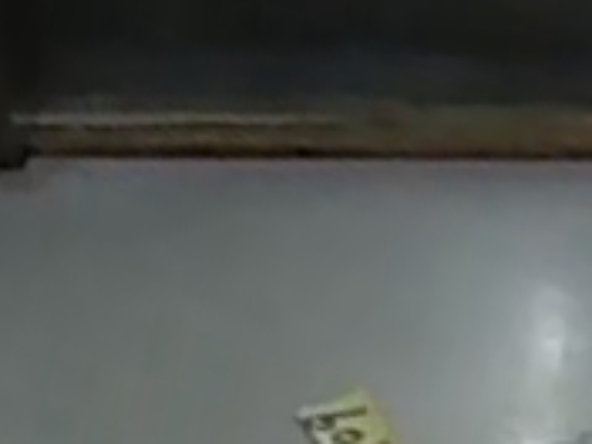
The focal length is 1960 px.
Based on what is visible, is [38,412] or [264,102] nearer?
[38,412]

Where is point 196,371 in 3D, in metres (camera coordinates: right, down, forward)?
(-0.032, 0.048, 0.637)

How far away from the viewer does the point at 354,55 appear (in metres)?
0.858

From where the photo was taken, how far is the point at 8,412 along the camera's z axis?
61.0 cm

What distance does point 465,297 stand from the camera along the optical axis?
2.107 feet

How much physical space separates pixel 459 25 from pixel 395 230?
148 millimetres

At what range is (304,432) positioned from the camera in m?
0.598

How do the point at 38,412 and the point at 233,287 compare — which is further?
the point at 233,287

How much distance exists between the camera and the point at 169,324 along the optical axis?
2.160 ft

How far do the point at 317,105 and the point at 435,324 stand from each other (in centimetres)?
24.2

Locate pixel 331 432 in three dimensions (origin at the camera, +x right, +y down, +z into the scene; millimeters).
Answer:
(10, 63, 596)

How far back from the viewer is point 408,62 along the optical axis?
82.9 cm

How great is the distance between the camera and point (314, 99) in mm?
859

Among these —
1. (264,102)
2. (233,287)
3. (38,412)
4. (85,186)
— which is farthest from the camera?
(264,102)

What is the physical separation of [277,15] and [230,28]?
31mm

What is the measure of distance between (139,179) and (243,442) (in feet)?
0.652

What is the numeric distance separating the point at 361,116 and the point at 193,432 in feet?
0.867

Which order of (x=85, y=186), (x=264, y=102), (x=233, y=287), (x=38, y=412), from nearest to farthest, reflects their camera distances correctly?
(x=38, y=412)
(x=233, y=287)
(x=85, y=186)
(x=264, y=102)

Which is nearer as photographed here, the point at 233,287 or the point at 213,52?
the point at 233,287

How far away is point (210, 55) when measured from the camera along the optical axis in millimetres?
889

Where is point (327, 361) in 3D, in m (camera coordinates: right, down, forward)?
(0.010, 0.044, 0.620)

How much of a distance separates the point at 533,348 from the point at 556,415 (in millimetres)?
35

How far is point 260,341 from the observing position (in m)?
0.645
